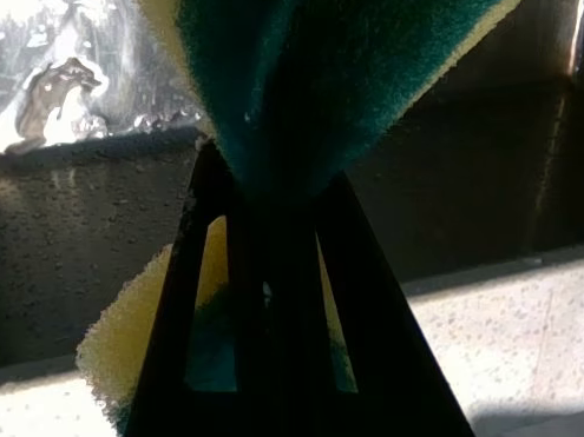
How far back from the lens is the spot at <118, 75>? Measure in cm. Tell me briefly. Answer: The depth is 48.4 cm.
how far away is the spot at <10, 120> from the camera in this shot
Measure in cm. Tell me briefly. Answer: Close to 46.0 cm.
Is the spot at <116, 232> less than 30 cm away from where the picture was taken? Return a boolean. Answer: false
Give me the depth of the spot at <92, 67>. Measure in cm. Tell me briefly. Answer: Roughly 47.5 cm.
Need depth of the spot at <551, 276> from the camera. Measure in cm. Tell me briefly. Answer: It's about 39.7 cm away.
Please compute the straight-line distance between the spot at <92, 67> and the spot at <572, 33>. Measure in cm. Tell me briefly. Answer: roughly 37.8 cm
